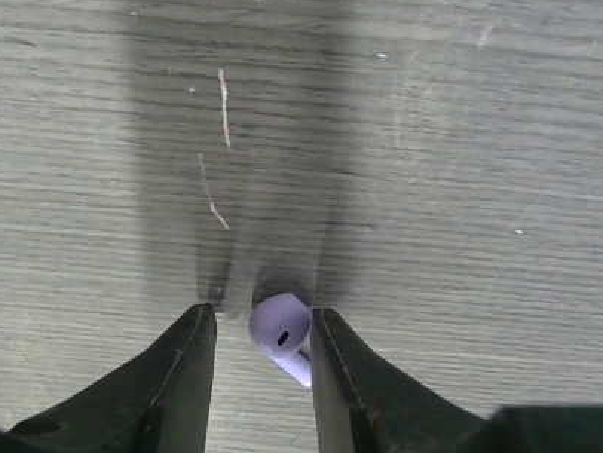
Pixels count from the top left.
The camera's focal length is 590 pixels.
Q: Let me know the depth of the spot at pixel (45,323).
A: Depth: 15.4 cm.
Q: Let me know the depth of the spot at pixel (366,137).
A: Depth: 12.8 cm.
Q: Let me know the depth of the spot at pixel (585,6).
A: Depth: 11.5 cm.
Q: Let me know the depth of the spot at pixel (153,441).
A: Depth: 7.1 cm.
Q: Let me know the depth of the spot at pixel (370,331).
A: Depth: 15.9 cm.
Q: Let me know the depth of the spot at pixel (155,95).
A: Depth: 12.1 cm.
Q: In this image, is the spot at pixel (11,320) over 11 cm away from the camera? Reply YES or NO.
A: YES
Q: distance from the spot at pixel (366,137) to the spot at pixel (11,320)?
A: Looks like 10.6 cm.
